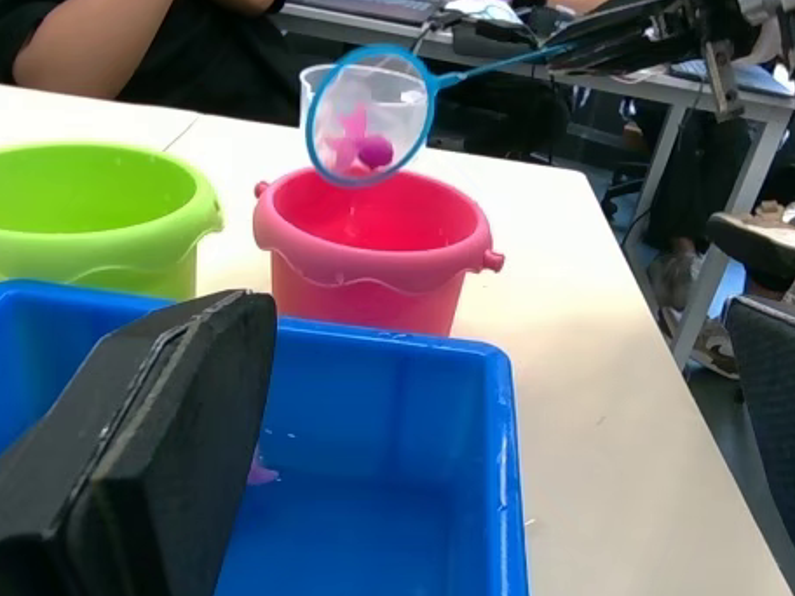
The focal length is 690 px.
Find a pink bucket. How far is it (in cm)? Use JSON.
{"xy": [375, 255], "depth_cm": 29.6}
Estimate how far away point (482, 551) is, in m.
0.19
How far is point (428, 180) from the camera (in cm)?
36.9
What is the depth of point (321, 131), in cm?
34.0
